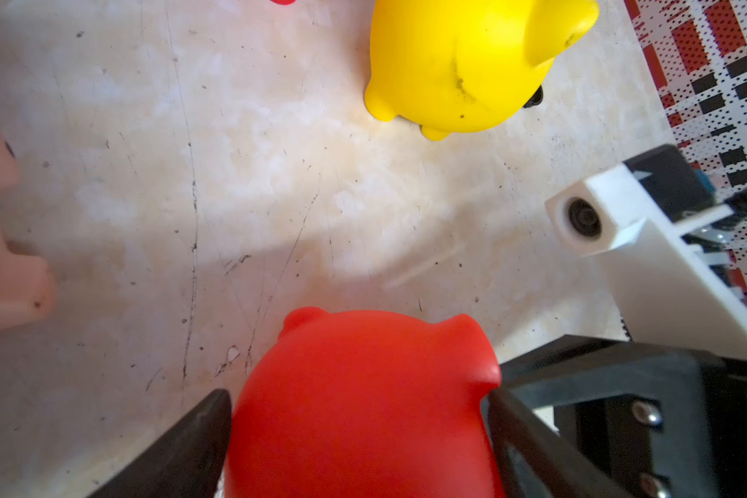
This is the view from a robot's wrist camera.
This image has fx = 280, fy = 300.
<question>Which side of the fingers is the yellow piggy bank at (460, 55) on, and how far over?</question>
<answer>right 53mm</answer>
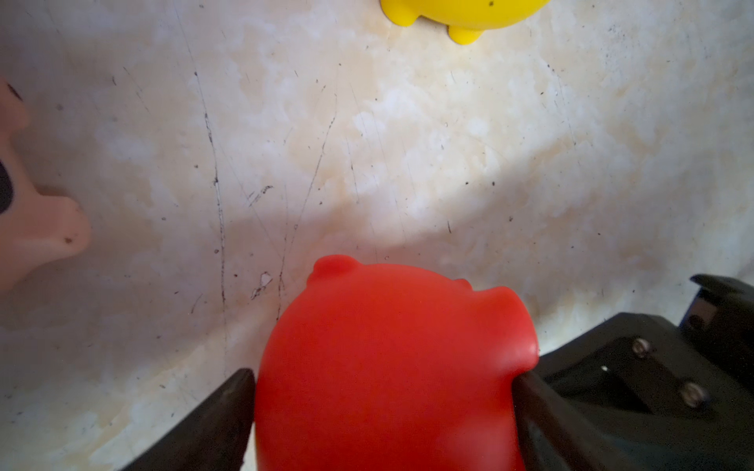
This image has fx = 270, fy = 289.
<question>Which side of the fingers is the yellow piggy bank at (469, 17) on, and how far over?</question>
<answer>right 50mm</answer>
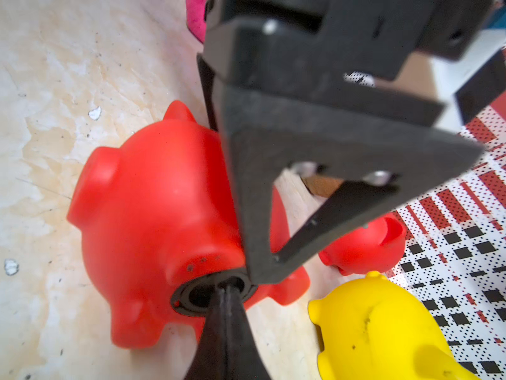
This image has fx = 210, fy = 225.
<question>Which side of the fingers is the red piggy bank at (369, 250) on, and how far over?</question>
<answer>right 185mm</answer>
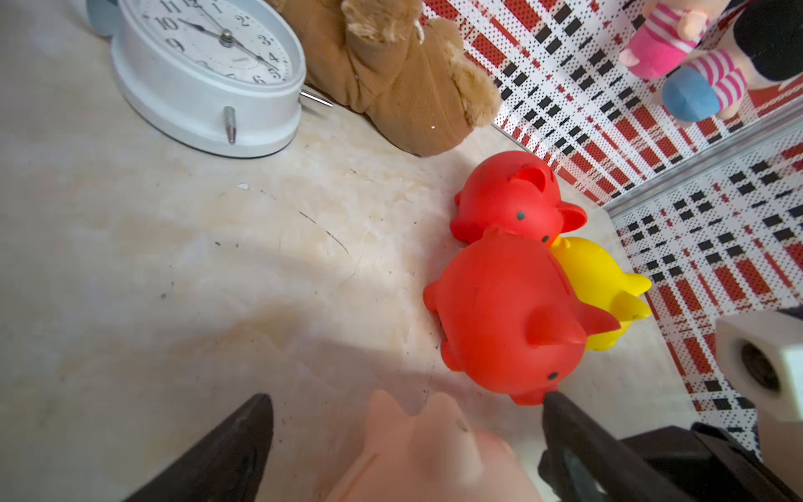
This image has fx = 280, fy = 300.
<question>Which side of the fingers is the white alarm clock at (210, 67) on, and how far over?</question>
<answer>left 124mm</answer>
